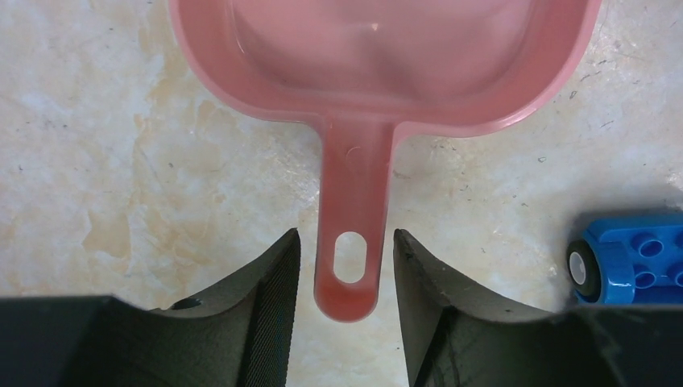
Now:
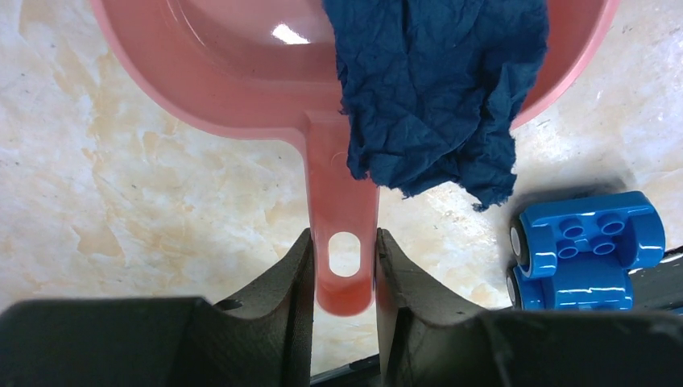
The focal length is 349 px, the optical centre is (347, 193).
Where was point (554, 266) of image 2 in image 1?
[632, 294]
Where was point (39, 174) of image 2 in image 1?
[81, 141]
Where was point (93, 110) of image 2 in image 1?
[162, 71]
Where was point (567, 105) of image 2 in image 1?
[631, 104]
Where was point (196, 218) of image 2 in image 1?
[224, 212]
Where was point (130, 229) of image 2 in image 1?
[149, 221]
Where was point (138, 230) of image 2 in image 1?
[157, 223]
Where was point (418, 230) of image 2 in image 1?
[463, 252]
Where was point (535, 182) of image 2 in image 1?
[595, 198]
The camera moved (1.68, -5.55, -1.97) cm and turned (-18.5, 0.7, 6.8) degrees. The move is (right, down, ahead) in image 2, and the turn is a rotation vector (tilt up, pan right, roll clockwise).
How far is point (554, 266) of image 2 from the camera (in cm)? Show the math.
Match in image 1: (632, 294)
Lens distortion: small
With the camera's turn undone = (632, 294) rotated by (18.5, -0.7, -6.8) degrees = (621, 146)
Shift in y = 146 - 266 = -120 px
Pixels from centre = 146 - 193 = -47 px
Depth = (focal length * move down - pixels from centre * move ahead) / shift = (349 * (-5.55) - (-47) * (-1.97)) / (-120) = (-1936.95 - 92.59) / (-120) = -2029.54 / (-120) = 16.9 cm
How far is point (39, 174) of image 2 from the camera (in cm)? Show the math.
Match in image 1: (81, 141)
Lens distortion: small
With the camera's turn undone = (81, 141) rotated by (18.5, -0.7, -6.8) degrees = (37, 52)
Shift in y = 52 - 174 = -122 px
Pixels from centre = 52 - 193 = -141 px
Depth = (focal length * move down - pixels from centre * move ahead) / shift = (349 * (-5.55) - (-141) * (-1.97)) / (-122) = (-1936.95 - 277.77) / (-122) = -2214.72 / (-122) = 18.2 cm
